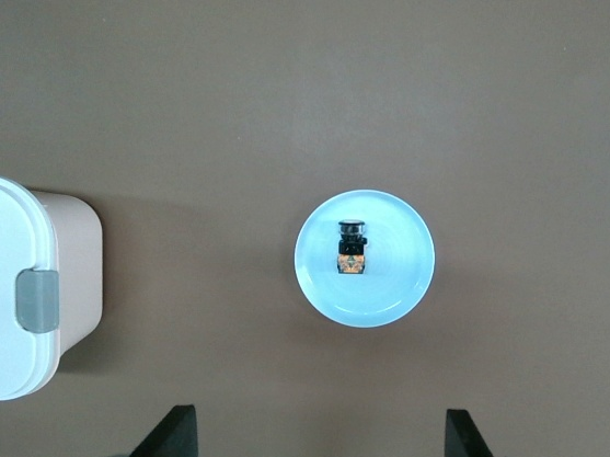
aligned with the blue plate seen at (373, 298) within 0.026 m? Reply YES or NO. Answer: NO
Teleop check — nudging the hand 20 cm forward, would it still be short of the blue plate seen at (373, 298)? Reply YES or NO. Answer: YES
